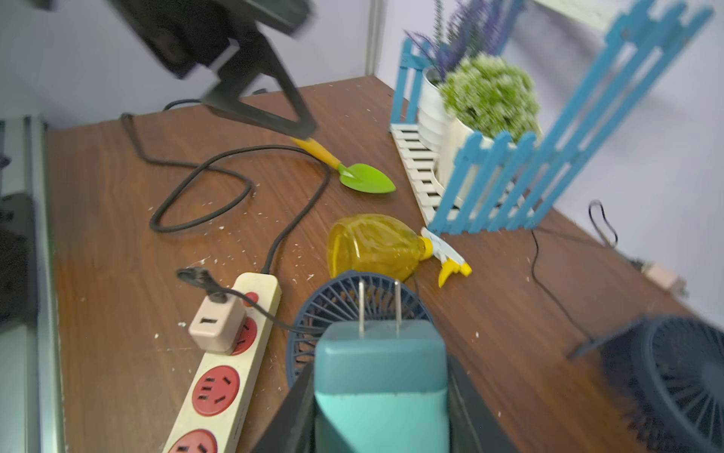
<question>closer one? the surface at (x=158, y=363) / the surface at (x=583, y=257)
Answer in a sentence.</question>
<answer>Comparing how far the surface at (x=158, y=363) and the surface at (x=583, y=257) are from the camera, the nearer is the surface at (x=158, y=363).</answer>
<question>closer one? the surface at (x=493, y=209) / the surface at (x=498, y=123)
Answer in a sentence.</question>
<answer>Comparing how far the surface at (x=493, y=209) and the surface at (x=498, y=123) are from the camera, the nearer is the surface at (x=498, y=123).</answer>
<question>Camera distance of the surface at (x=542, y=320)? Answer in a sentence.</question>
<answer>Seen from the camera, the surface at (x=542, y=320) lies at a depth of 33.9 cm.</answer>
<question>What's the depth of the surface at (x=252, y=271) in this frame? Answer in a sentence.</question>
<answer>The image puts the surface at (x=252, y=271) at a depth of 33.3 cm.</answer>
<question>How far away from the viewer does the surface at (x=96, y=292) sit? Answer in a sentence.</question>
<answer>The camera sees the surface at (x=96, y=292) at a depth of 29.9 cm.</answer>
